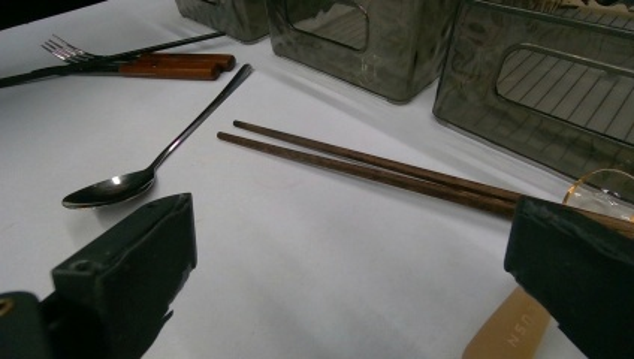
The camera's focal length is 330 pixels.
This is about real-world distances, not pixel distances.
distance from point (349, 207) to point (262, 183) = 5.5 cm
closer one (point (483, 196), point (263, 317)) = point (263, 317)
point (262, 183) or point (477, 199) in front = point (477, 199)
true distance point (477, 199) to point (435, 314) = 6.6 cm
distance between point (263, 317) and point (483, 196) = 12.4 cm
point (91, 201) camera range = 17.1 cm
